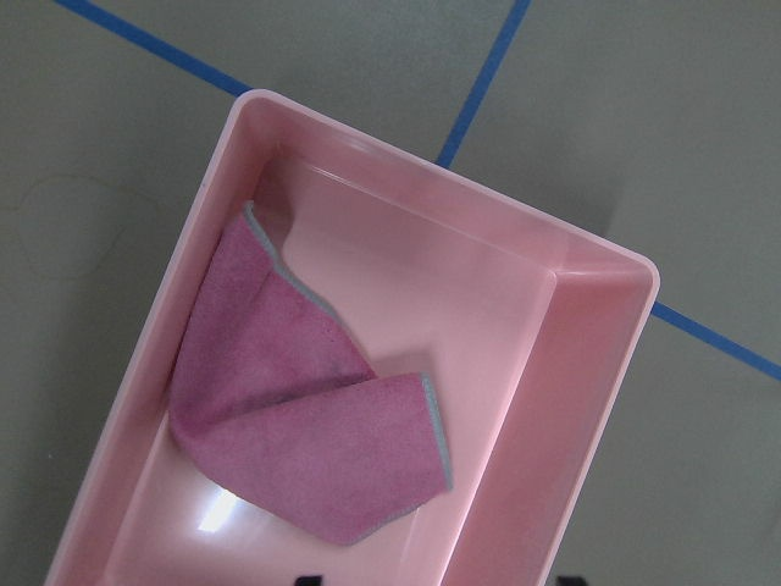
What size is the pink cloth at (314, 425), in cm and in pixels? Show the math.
Actual size ≈ 19.7 cm
Edge pixels: (194, 306), (404, 513)
Apparent size = √((404 − 194)² + (513 − 306)²) = 295 px
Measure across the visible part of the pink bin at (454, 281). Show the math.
Actual size ≈ 24.5 cm
Edge pixels: (143, 332), (574, 500)
Apparent size = √((574 − 143)² + (500 − 332)²) = 463 px
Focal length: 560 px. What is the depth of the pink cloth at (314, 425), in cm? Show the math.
Distance from the camera = focal length × actual size / apparent size = 560 × 19.7 / 295 = 37.4 cm
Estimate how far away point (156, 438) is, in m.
0.368
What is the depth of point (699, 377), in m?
0.432
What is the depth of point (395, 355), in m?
0.392
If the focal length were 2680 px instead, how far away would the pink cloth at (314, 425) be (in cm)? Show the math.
Distance from the camera = focal length × actual size / apparent size = 2680 × 19.7 / 295 = 179.0 cm
